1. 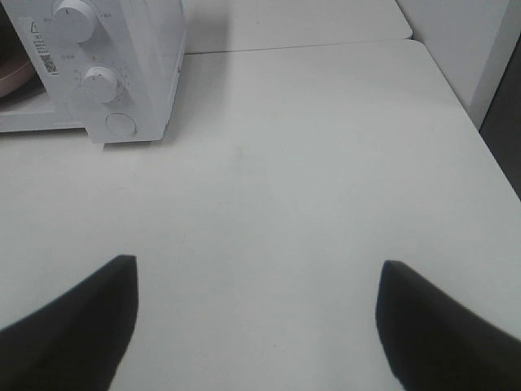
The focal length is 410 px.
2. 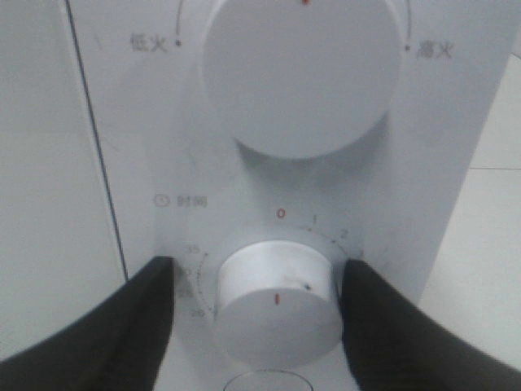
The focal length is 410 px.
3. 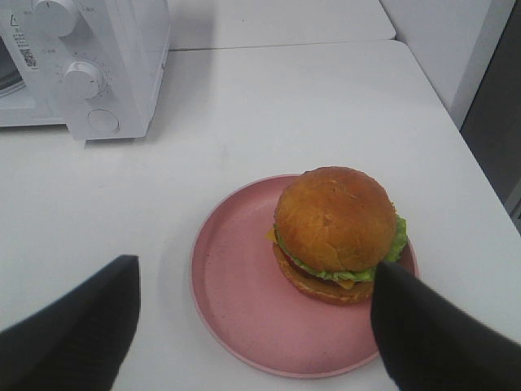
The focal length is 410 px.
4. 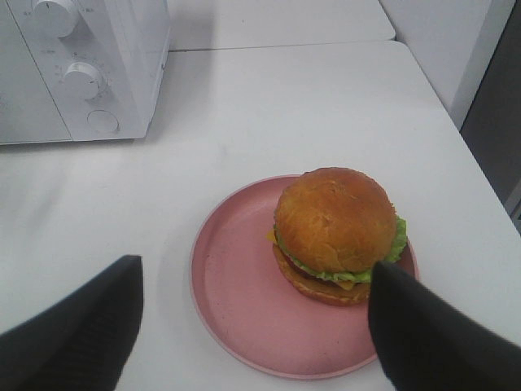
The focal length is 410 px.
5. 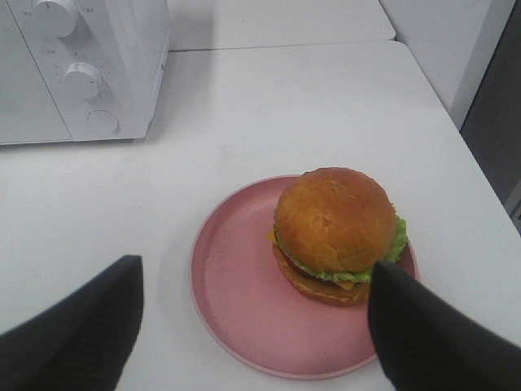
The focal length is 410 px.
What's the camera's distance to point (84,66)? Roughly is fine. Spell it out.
forty-four centimetres

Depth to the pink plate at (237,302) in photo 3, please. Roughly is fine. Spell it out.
thirty-six centimetres

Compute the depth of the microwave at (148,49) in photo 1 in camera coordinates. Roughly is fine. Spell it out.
forty-eight centimetres

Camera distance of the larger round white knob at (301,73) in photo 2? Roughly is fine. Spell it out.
seven centimetres

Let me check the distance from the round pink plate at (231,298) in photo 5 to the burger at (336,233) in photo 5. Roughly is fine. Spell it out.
twelve centimetres

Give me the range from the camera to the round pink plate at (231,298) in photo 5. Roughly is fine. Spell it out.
thirty-six centimetres

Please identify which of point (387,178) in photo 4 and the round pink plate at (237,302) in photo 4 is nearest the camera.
the round pink plate at (237,302) in photo 4

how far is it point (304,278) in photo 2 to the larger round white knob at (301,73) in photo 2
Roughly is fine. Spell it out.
six centimetres

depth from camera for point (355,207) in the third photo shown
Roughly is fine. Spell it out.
thirty-one centimetres

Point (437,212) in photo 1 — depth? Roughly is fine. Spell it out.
forty-three centimetres

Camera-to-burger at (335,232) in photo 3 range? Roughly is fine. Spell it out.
thirty centimetres

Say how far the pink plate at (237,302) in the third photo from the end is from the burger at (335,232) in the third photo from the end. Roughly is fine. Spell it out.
twelve centimetres

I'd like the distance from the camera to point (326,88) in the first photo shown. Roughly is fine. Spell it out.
sixty centimetres

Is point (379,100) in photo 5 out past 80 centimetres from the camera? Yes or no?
no

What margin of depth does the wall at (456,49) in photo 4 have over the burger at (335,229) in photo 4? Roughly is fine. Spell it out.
twenty-three centimetres

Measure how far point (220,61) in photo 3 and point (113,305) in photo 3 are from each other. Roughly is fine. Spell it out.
sixty-one centimetres

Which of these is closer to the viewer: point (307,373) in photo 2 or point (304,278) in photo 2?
point (304,278) in photo 2

